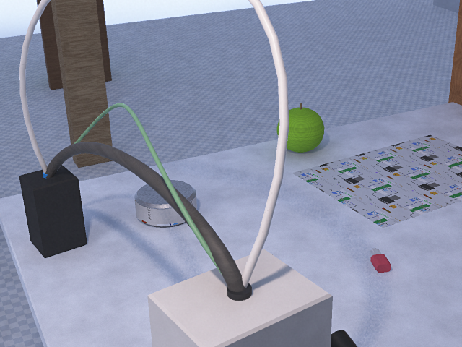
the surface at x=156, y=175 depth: 557 mm
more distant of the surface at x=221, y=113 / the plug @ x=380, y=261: the surface at x=221, y=113
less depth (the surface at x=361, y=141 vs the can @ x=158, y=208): the can @ x=158, y=208
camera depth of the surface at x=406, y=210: 906 mm
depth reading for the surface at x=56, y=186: 794 mm
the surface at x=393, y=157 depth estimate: 1074 mm
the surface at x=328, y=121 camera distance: 3049 mm
